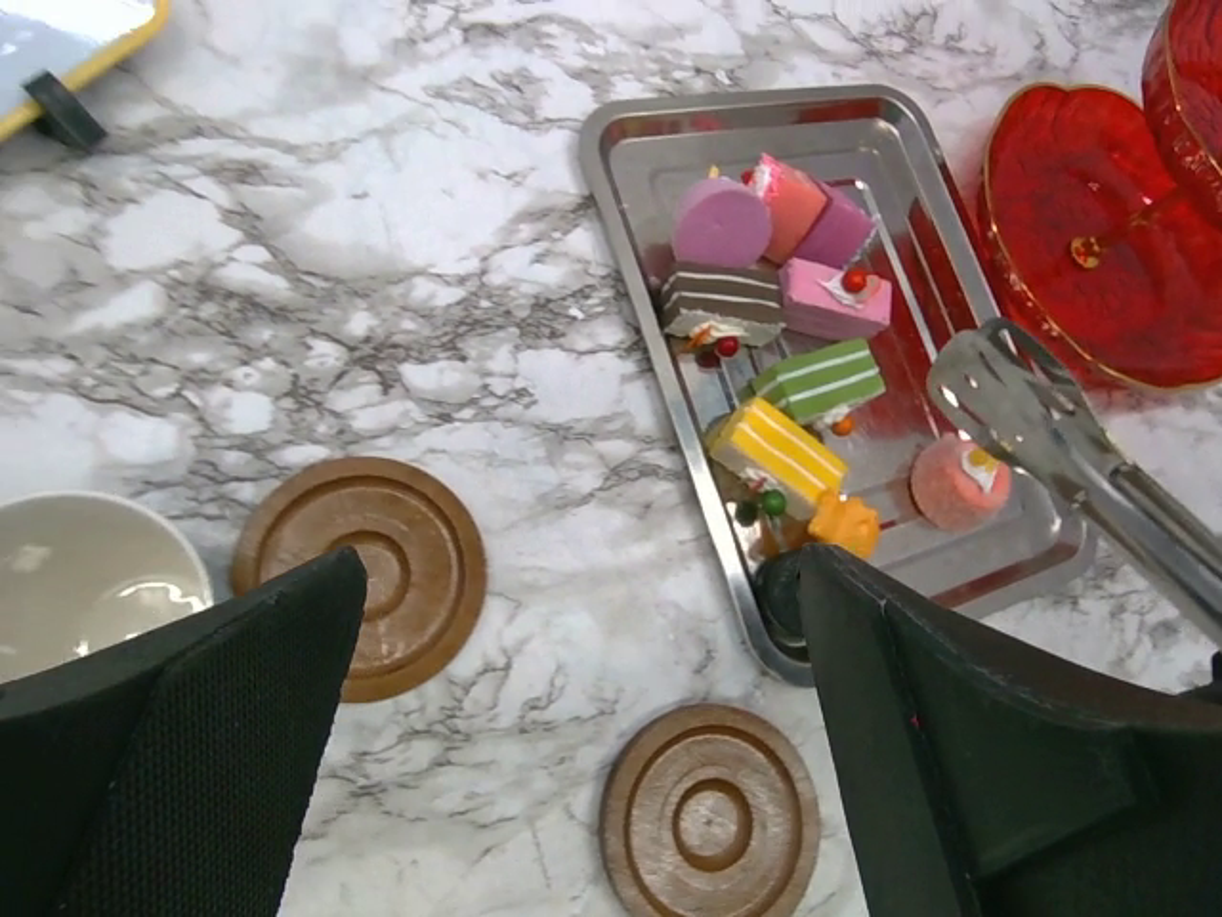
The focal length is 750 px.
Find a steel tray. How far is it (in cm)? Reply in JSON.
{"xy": [629, 211], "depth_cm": 43.2}
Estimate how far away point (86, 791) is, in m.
0.071
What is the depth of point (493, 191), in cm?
41.1
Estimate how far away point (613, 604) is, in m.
0.373
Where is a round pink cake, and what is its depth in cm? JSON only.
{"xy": [955, 482], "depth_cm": 41.9}
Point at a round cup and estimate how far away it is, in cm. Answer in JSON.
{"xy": [86, 574], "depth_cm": 28.4}
